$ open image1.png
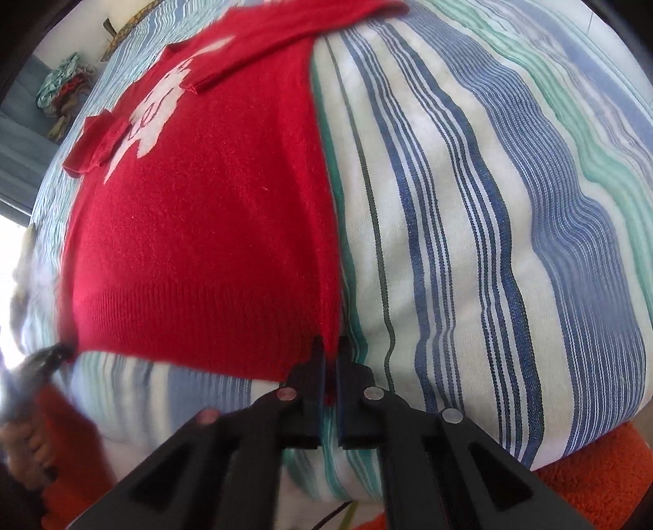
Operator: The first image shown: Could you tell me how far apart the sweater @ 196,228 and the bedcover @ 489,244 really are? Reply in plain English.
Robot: The Euclidean distance from the sweater @ 196,228 to the bedcover @ 489,244 measures 14.1 cm.
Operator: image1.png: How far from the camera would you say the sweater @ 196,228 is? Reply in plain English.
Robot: The z-distance from the camera to the sweater @ 196,228 is 12.0 cm.
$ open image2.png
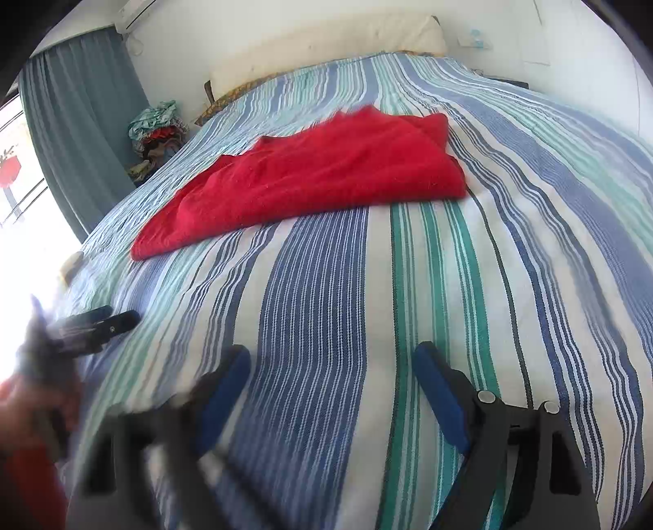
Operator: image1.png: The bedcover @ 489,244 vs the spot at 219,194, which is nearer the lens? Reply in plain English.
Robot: In the depth comparison of the bedcover @ 489,244 and the spot at 219,194, the closer one is the bedcover @ 489,244.
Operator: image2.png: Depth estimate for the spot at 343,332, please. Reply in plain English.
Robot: The estimated depth of the spot at 343,332 from the camera is 10.6 cm.
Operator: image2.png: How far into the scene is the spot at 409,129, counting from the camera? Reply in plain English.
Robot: The spot at 409,129 sits 21.6 cm from the camera.
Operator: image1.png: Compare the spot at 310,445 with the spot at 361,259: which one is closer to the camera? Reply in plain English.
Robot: Weighing the spot at 310,445 against the spot at 361,259 for camera distance, the nearer is the spot at 310,445.
